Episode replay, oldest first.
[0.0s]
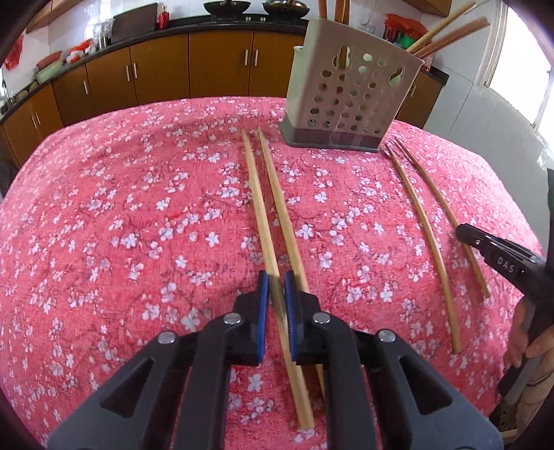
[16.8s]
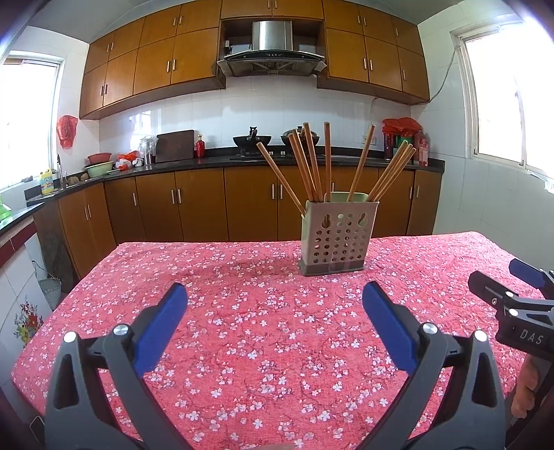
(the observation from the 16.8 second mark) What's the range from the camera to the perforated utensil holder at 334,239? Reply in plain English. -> Close to 36 cm.
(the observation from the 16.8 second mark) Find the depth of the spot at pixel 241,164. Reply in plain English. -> It's roughly 142 cm from the lens.
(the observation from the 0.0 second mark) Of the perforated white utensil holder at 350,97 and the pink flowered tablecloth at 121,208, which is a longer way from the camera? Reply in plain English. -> The perforated white utensil holder is farther.
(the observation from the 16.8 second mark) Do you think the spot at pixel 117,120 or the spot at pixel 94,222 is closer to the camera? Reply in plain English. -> The spot at pixel 94,222 is closer to the camera.
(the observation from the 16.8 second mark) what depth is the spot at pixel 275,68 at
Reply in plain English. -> It's roughly 148 cm from the lens.
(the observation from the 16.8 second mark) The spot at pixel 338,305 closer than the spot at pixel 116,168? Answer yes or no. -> Yes.
